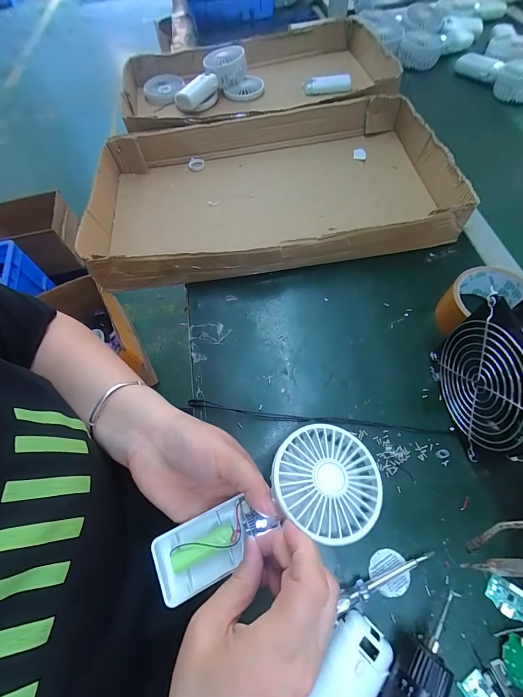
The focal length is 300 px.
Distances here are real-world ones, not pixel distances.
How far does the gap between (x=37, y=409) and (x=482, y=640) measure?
0.38 m

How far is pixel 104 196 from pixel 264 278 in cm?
29.1

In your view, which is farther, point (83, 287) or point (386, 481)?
point (83, 287)

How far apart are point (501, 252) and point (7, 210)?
1.59m

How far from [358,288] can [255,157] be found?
33.7cm

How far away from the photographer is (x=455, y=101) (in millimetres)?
674

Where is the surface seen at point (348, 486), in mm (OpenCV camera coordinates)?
(69, 109, 235)

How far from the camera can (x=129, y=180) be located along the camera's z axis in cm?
52.2

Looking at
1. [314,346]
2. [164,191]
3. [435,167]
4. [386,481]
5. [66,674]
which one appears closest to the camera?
[66,674]

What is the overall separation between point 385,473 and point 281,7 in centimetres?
131.5

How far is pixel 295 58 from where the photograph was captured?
2.302 ft

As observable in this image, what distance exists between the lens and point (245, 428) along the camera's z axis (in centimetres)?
32.6

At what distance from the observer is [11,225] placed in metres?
1.20

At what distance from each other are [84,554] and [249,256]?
1.079 feet

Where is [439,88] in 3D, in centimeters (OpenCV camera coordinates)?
(40.4, -59.1, 67.5)

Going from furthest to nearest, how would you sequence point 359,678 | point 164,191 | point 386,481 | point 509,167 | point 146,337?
point 146,337, point 509,167, point 164,191, point 386,481, point 359,678

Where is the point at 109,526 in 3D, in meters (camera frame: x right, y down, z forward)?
(-0.117, 0.137, 0.228)

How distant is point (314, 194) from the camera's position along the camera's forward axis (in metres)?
0.52

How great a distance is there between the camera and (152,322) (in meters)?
1.29

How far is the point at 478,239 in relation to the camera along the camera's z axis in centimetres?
42.4

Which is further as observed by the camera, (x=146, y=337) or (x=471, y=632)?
(x=146, y=337)

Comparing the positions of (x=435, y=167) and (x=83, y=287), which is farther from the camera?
(x=83, y=287)

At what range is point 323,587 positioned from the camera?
16.1 centimetres
